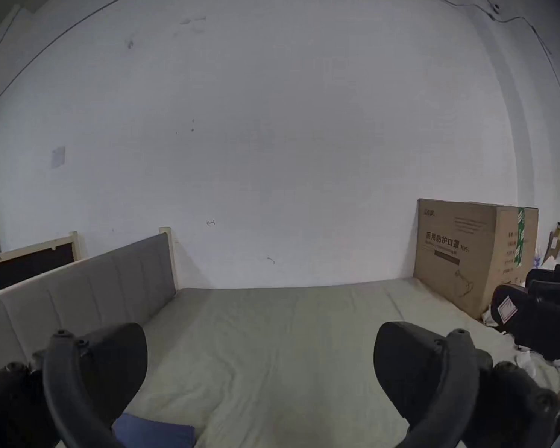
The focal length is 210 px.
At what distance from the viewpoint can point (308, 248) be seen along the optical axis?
118.2cm

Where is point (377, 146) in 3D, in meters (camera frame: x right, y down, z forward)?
(0.565, -0.444, 1.107)

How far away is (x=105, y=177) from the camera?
3.584 ft

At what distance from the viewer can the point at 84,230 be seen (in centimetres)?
112.7

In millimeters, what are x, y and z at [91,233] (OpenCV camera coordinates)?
(-1336, 64, 1132)

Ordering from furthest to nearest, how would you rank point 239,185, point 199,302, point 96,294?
point 239,185
point 199,302
point 96,294

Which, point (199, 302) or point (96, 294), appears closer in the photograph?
point (96, 294)

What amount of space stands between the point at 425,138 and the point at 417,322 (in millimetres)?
1068

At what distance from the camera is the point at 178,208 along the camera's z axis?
1137mm

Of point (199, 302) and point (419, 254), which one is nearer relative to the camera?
point (199, 302)

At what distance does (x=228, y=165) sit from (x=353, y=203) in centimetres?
71.9

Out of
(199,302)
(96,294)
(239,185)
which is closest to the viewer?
(96,294)

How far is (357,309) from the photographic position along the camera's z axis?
35.77 inches

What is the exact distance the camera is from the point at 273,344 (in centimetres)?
68.5

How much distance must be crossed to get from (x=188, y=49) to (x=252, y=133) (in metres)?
0.78

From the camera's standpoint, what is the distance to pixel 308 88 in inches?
41.66

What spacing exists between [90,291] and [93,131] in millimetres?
1278

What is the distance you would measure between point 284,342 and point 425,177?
1226mm

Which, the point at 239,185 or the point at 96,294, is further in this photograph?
the point at 239,185

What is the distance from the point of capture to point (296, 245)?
3.867ft

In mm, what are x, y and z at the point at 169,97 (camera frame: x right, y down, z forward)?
(-659, -785, 1047)

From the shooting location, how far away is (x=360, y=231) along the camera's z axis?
1.18 m

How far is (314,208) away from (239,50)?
106.8cm
